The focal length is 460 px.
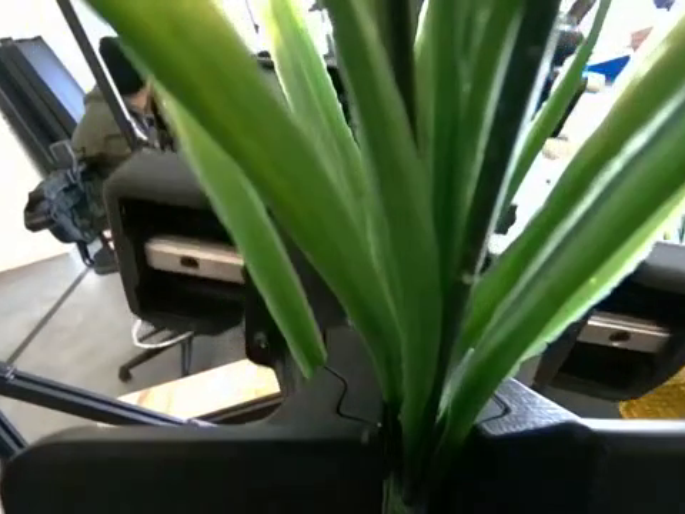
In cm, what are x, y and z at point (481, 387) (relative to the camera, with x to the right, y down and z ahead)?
(2.0, 1.9, 6.7)

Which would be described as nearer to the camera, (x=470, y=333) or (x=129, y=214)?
(x=470, y=333)

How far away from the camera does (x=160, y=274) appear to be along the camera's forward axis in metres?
0.165

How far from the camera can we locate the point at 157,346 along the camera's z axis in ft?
7.369

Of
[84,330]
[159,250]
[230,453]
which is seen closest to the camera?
[230,453]

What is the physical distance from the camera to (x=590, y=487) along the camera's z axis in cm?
3.6

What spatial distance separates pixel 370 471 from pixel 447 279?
4.4 cm

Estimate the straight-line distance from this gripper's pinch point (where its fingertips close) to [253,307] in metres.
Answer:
0.056

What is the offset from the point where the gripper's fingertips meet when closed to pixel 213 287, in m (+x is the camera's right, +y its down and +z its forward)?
(-0.061, -0.006, 0.063)

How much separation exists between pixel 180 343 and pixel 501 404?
91.49 inches

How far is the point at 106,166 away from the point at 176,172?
1.744 meters

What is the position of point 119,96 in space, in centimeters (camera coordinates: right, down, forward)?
(-72.6, -52.3, 152.2)

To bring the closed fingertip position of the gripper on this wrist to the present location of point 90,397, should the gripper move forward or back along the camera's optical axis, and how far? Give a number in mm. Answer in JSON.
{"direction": "forward", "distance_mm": 398}

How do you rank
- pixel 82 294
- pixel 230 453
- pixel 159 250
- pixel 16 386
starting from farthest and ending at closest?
pixel 82 294
pixel 16 386
pixel 159 250
pixel 230 453

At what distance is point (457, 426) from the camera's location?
0.065m

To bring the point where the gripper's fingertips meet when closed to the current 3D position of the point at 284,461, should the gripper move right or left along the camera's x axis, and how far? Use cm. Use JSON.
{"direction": "left", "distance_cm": 1.8}

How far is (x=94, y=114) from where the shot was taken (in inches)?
66.60

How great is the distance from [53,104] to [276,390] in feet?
12.188

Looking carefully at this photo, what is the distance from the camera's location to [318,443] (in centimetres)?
3.5

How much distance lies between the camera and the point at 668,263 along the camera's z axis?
129 mm

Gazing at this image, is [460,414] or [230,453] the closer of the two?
[230,453]

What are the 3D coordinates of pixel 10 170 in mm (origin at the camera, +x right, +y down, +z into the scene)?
(-2620, -683, 3714)

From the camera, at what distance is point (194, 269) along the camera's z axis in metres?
0.157

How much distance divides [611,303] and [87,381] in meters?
2.521

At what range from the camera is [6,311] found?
3320 millimetres

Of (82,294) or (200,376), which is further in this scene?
(82,294)
